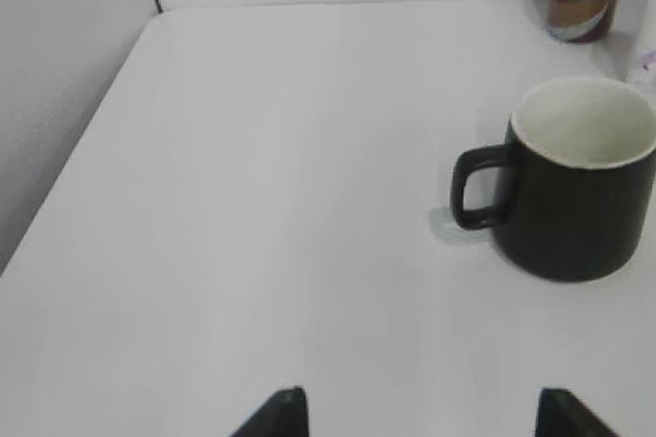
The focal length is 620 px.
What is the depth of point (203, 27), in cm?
57.8
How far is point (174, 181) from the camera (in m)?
0.434
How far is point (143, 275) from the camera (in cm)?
37.6
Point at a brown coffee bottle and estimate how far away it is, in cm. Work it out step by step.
Pixel: (580, 8)
Opposite edges: (548, 13), (613, 13)
Size in pixels = 613 - 548 = 65 px
Real size ≈ 5.2 cm
Distance = focal length × real size / size in pixels = 620 × 5.2 / 65 = 49.6 cm
